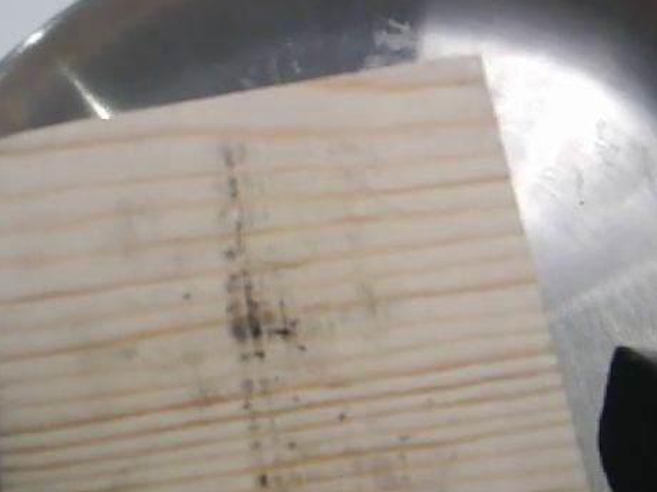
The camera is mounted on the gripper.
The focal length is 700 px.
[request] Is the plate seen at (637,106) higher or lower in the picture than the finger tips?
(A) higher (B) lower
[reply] (A) higher
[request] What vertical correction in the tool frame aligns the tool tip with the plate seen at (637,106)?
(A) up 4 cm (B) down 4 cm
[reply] (A) up 4 cm
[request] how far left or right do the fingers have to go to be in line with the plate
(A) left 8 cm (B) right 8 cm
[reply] (B) right 8 cm
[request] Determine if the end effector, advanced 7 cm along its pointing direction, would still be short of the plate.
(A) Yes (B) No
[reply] (A) Yes
